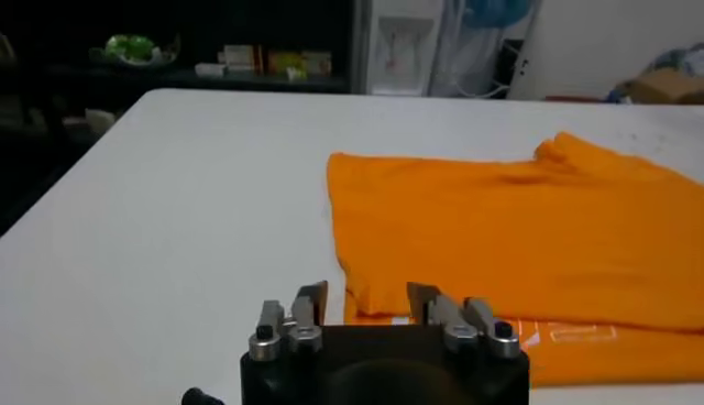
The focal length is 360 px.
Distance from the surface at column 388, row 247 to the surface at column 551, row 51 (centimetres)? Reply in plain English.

Straight-line distance, the surface at column 551, row 51 to the surface at column 388, row 247: 213.0cm.

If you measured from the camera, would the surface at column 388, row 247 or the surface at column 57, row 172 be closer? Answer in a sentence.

Looking at the surface at column 388, row 247 and the surface at column 57, row 172, the camera sits closer to the surface at column 388, row 247.

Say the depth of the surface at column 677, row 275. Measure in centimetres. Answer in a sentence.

The z-distance from the camera to the surface at column 677, row 275 is 35.3cm.

